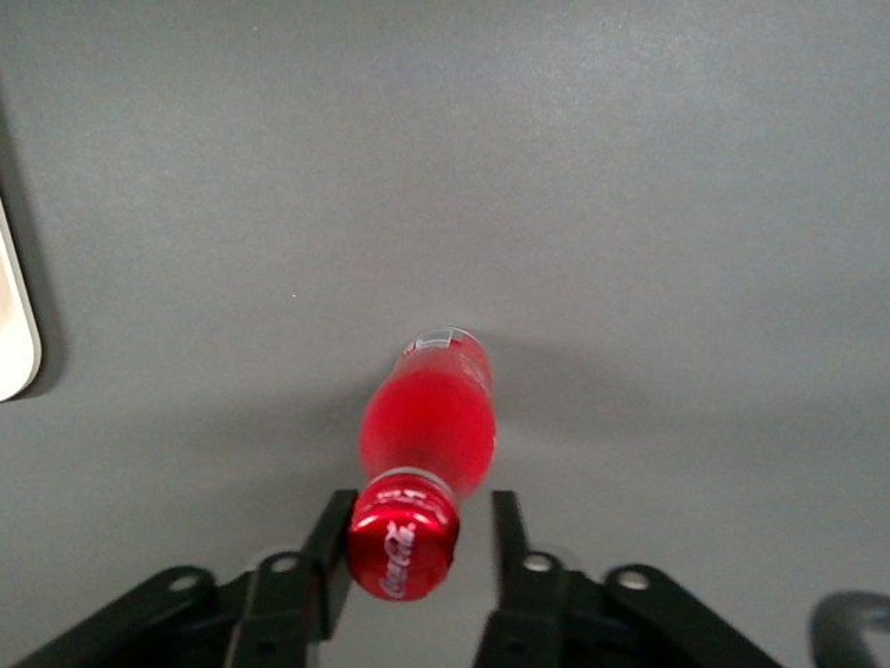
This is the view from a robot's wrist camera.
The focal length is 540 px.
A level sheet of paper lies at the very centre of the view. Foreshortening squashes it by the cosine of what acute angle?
roughly 10 deg
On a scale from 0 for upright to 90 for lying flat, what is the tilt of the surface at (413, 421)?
roughly 18 deg
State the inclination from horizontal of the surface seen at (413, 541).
roughly 2 deg
